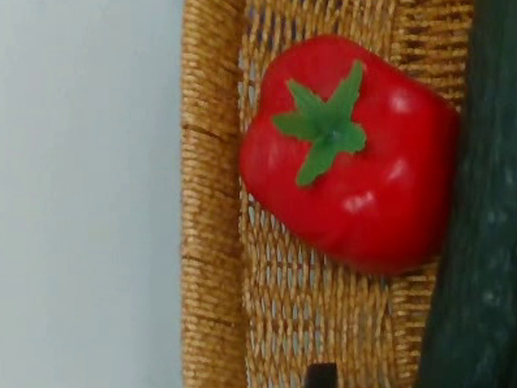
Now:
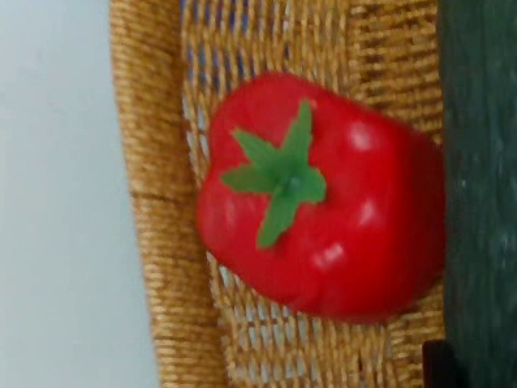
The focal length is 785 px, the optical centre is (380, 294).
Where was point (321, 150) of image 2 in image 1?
[364, 108]
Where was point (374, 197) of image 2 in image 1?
[406, 155]
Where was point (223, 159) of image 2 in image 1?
[274, 104]
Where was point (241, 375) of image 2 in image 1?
[254, 306]
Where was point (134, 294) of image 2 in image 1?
[150, 237]
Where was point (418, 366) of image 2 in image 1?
[413, 325]
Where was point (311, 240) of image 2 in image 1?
[345, 185]
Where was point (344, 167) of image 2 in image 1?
[384, 123]
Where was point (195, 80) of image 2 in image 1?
[254, 36]
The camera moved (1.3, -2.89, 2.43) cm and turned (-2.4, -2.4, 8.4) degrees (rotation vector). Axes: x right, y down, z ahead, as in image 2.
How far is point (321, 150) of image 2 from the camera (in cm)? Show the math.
In image 1: (364, 108)
Lens distortion: small
With the camera's turn undone = (364, 108) rotated by (2.4, 2.4, -8.4) degrees = (367, 75)
Shift in y = 75 - 150 = -75 px
Pixels from centre = 75 - 294 = -219 px
Depth = (focal length * move down - pixels from centre * move ahead) / shift = (785 * (-2.89) - (-219) * 2.43) / (-75) = (-2268.65 - (-532.17)) / (-75) = -1736.48 / (-75) = 23.2 cm
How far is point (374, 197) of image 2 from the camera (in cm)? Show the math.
In image 1: (406, 155)
Lens distortion: small
With the camera's turn undone = (406, 155) rotated by (2.4, 2.4, -8.4) degrees = (416, 116)
Shift in y = 116 - 197 = -81 px
Pixels from centre = 116 - 294 = -178 px
Depth = (focal length * move down - pixels from centre * move ahead) / shift = (785 * (-2.89) - (-178) * 2.43) / (-81) = (-2268.65 - (-432.54)) / (-81) = -1836.11 / (-81) = 22.7 cm
